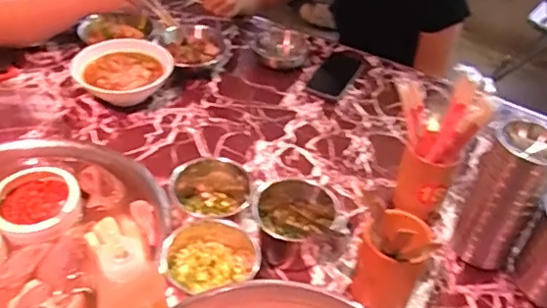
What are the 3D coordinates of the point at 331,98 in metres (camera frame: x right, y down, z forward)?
(0.117, -0.111, 1.091)

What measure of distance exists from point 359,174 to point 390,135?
0.127 m

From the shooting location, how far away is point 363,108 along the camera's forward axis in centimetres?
107.2

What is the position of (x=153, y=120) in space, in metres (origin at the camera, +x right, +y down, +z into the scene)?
(-0.222, -0.062, 1.005)

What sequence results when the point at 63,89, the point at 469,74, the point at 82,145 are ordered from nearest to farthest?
the point at 469,74
the point at 82,145
the point at 63,89

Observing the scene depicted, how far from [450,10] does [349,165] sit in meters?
0.552

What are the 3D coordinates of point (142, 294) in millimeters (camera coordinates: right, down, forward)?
(-139, 149, 579)

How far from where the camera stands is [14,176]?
33.70 inches

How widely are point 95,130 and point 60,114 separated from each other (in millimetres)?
72

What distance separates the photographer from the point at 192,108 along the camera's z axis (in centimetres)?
103.9

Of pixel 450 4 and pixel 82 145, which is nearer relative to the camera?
pixel 82 145

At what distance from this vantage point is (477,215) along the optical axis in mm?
763

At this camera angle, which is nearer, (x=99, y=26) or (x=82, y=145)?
(x=82, y=145)

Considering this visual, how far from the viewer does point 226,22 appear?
1.289 meters

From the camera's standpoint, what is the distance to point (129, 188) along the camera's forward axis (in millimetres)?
857

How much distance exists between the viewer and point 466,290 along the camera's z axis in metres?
0.772

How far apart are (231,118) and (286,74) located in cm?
19.6

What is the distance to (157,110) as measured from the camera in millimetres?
1025

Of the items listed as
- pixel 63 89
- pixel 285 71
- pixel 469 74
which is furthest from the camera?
pixel 285 71

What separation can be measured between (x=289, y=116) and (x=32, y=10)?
21.35 inches

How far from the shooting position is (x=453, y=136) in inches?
29.17

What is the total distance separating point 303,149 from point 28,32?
2.039 feet

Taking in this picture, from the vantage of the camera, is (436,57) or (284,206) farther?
(436,57)
